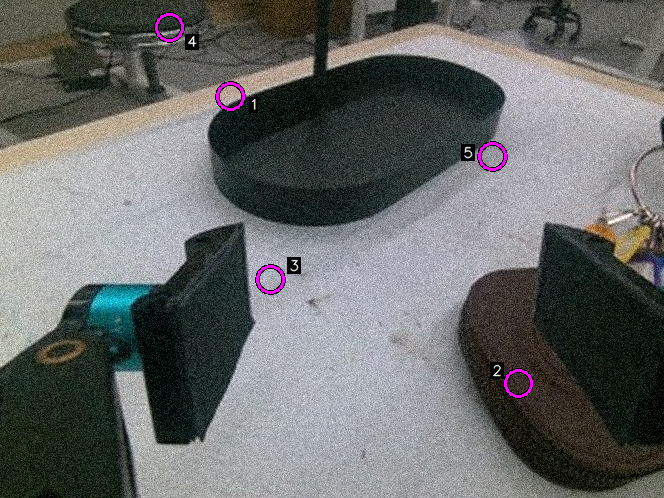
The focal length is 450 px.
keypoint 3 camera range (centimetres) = 26.6
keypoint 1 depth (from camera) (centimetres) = 47.7
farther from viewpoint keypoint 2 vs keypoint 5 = keypoint 5
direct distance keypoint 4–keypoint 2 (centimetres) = 108.3
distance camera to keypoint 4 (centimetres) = 101.3
